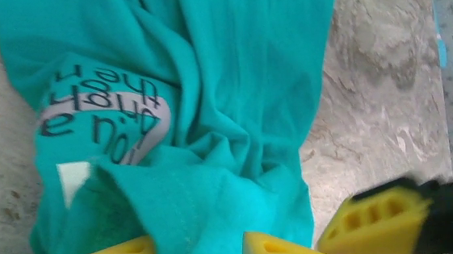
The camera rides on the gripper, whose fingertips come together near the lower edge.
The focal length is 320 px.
How far to the side of the end effector does the small white tag at (73, 179) lie? Report lengths in meters.
=> 0.05 m to the left.
How much further along its pointing direction must the tool tip go to reach the level of the small white tag at (73, 179)? Report lengths in meters.
=> About 0.03 m.
